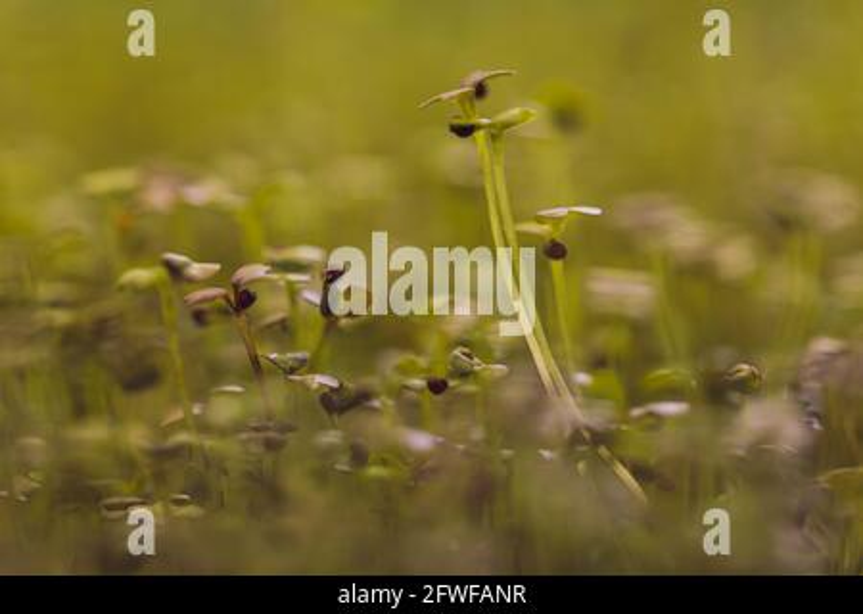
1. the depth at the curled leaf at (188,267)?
22.6 cm.
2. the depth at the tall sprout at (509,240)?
23.3 cm.
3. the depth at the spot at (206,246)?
32.1 cm.
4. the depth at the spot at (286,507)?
23.0 cm.
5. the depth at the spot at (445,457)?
23.0 cm.
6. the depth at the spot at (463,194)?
30.9 cm.
